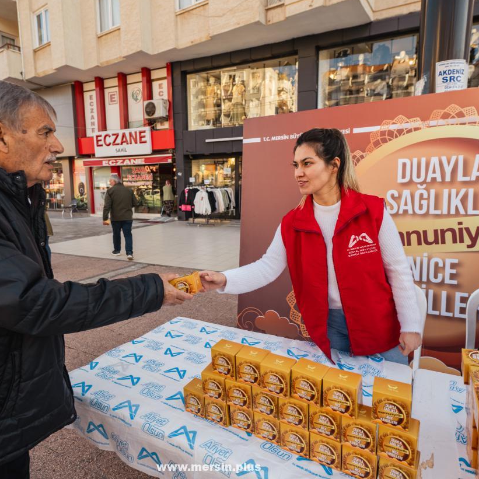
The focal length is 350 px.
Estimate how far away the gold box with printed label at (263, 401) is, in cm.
131.2
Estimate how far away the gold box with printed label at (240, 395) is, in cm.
136.2
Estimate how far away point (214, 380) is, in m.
1.408
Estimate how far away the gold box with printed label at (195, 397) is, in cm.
145.4
